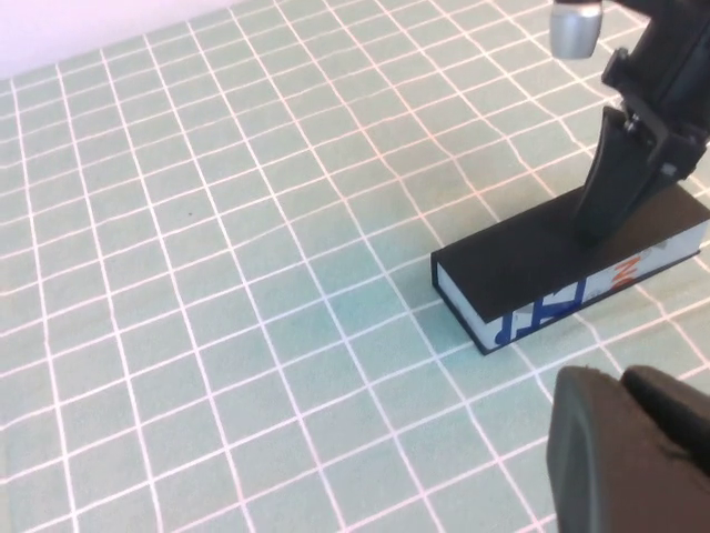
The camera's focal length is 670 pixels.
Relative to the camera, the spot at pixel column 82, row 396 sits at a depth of 454 millimetres.
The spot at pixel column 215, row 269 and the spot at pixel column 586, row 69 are 367 millimetres apart.
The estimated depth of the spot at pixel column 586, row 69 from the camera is 595 millimetres.
